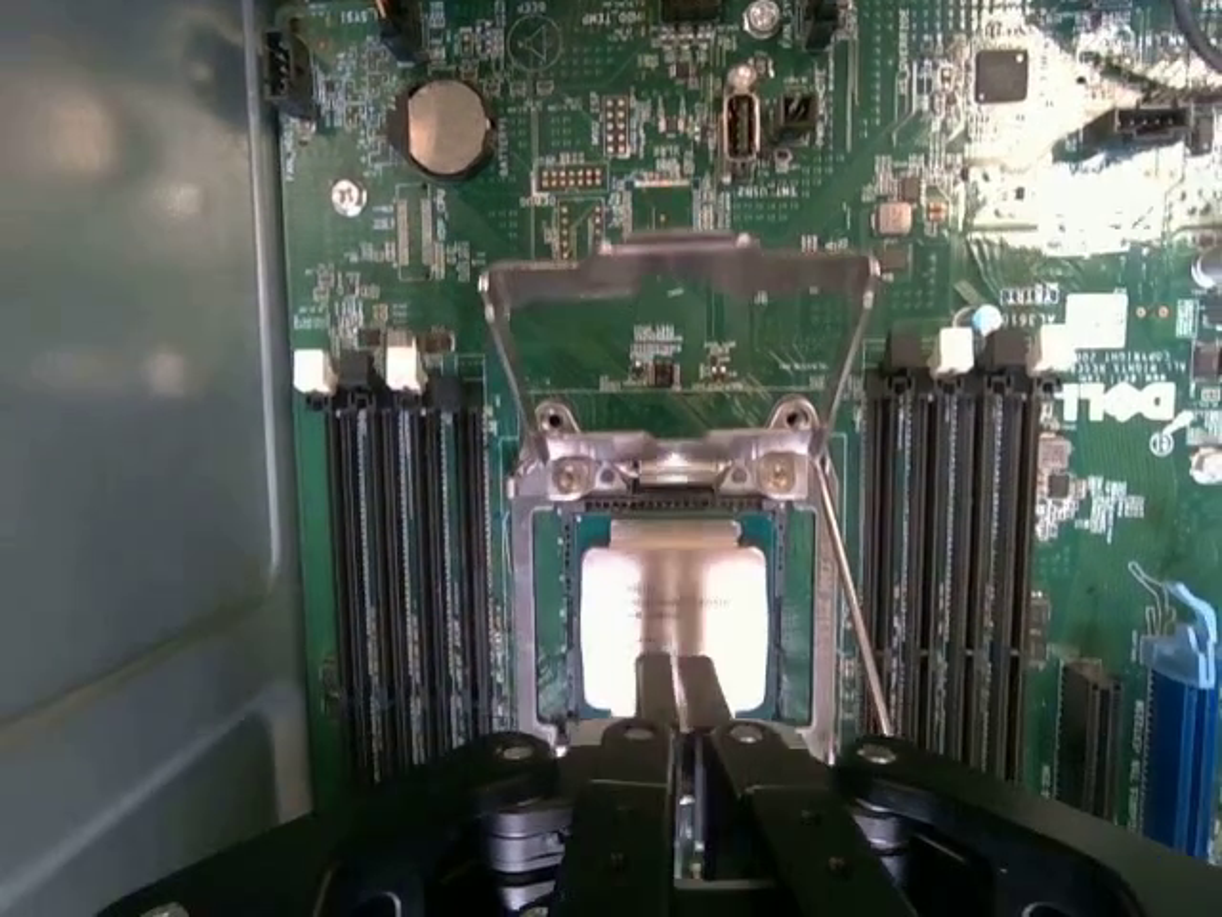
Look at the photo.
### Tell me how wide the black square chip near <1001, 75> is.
1.1 centimeters.

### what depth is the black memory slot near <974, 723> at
17.3 centimeters.

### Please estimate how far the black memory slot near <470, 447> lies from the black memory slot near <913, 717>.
12.1 centimeters.

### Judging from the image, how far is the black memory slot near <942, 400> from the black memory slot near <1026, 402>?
1.9 centimeters.

